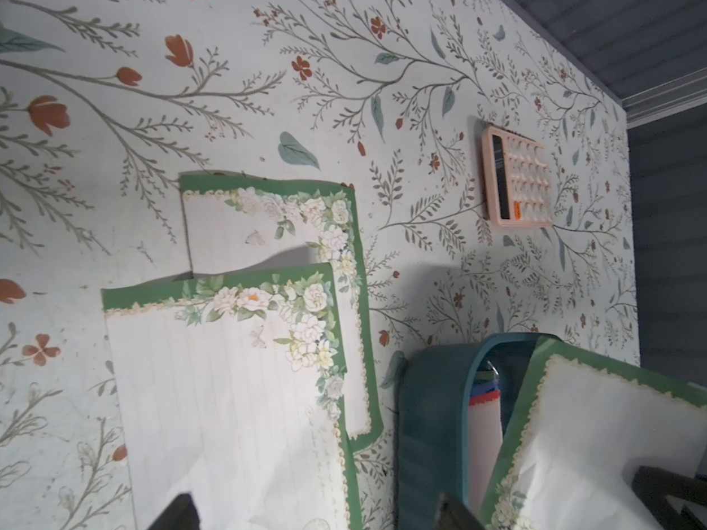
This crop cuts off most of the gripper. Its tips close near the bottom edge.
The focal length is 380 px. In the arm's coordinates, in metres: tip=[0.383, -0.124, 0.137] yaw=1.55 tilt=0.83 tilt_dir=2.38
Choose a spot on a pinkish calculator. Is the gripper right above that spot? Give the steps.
Pinkish calculator: at (514, 179)
Going straight down, the gripper lands at: (174, 428)
Gap right in the picture ~ 0.307 m
Gap up in the picture ~ 0.183 m
Picture right, in the arm's axes = (cos(yaw), sin(yaw)) = (cos(1.55), sin(1.55)) = (0.021, 1.000)
Picture up, in the arm's axes = (-sin(yaw), cos(yaw)) = (-1.000, 0.021)
Move = gap right * picture right + gap up * picture up = 0.307 * (0.021, 1.000) + 0.183 * (-1.000, 0.021) = (-0.177, 0.311) m
Target = tip + move = (0.383, -0.124) + (-0.177, 0.311) = (0.206, 0.187) m
Distance to move = sqrt((-0.177)**2 + 0.311**2) = 0.358 m
Lined up (within 0.02 m)? 0.358 >= 0.02, so no
